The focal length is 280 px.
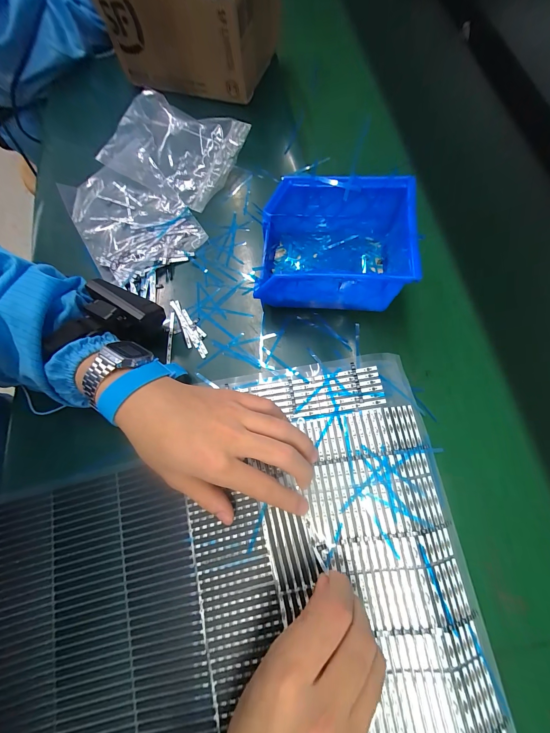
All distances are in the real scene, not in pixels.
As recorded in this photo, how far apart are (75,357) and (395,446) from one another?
0.28 meters

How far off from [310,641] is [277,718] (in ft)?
0.12

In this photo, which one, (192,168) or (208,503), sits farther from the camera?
(192,168)

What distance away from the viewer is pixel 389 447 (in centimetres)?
24.5

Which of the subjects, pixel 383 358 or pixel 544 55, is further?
pixel 544 55

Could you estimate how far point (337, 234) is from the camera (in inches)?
11.97

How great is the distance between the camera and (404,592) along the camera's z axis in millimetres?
215

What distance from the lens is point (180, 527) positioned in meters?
0.24

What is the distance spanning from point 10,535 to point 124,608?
0.410ft

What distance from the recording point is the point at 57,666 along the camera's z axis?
223mm

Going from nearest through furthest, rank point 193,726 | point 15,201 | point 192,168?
point 193,726, point 192,168, point 15,201

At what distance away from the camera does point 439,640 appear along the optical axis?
0.665ft

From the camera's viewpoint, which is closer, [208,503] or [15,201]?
[208,503]

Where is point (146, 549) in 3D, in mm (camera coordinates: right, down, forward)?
(-113, 161, 243)

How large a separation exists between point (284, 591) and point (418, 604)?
0.10 metres

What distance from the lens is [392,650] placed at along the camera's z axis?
0.680 ft

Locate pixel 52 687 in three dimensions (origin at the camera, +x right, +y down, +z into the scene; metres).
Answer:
(-0.175, 0.254, 0.219)

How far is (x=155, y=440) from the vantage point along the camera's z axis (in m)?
0.21

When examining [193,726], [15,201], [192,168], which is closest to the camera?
[193,726]

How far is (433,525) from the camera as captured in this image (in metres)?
0.23

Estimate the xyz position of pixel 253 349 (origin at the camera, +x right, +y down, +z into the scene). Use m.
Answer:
(-0.022, -0.018, 0.292)

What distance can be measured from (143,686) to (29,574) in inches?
5.23

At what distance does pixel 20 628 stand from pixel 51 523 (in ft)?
0.26
